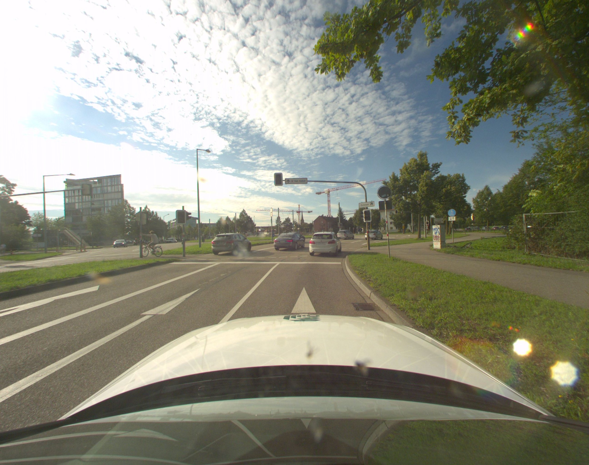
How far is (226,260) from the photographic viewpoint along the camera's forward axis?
12.7 meters

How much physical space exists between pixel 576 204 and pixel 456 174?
2774cm

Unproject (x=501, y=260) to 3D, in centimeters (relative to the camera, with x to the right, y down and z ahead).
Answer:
(795, 112, 863)

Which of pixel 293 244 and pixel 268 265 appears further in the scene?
pixel 293 244

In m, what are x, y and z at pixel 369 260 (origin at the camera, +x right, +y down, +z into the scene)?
(3.17, 1.28, 9.82)

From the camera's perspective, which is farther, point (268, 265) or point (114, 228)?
point (114, 228)

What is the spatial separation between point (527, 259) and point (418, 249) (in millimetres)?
7163

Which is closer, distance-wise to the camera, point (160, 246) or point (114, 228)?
point (160, 246)

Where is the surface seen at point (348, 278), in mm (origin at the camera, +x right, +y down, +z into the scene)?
(1654, 1546, 7382)

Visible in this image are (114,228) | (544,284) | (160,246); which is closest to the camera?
(544,284)

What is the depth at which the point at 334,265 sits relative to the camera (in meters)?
9.97

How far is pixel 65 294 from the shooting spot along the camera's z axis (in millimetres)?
5901

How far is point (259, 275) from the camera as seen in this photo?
804 centimetres

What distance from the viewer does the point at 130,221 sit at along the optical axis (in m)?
62.1

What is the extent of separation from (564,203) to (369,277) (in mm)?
8543

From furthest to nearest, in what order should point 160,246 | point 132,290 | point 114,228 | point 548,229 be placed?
1. point 114,228
2. point 160,246
3. point 548,229
4. point 132,290

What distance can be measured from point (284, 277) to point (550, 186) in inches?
434

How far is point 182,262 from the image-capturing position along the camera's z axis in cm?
1212

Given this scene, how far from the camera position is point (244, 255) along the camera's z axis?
49.5 ft

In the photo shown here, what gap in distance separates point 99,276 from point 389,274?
10032 millimetres

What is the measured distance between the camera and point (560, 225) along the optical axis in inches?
341

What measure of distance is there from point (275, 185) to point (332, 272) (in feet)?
34.2

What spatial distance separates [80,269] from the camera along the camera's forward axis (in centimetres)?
971
